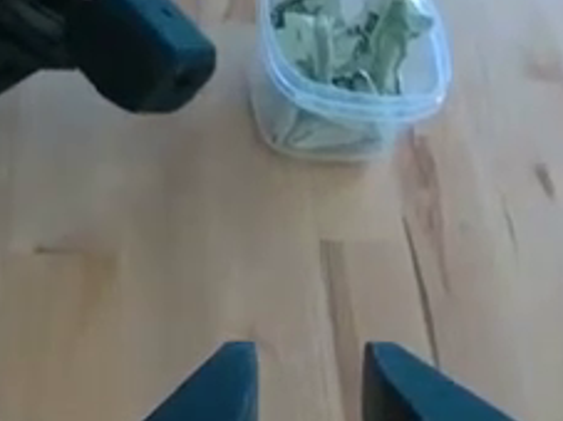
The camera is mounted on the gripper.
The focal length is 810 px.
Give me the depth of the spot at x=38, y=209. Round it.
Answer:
Around 0.33 meters.
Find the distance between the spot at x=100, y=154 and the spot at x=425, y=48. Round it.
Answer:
Around 0.15 meters.
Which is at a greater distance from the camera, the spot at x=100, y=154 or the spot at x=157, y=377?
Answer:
The spot at x=100, y=154.
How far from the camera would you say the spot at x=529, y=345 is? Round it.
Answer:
Around 0.36 meters.
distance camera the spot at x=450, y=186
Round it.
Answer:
Around 0.40 meters.
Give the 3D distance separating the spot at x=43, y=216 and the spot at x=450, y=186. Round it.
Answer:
Around 0.19 meters.
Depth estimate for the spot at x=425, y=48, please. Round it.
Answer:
Around 0.37 meters.
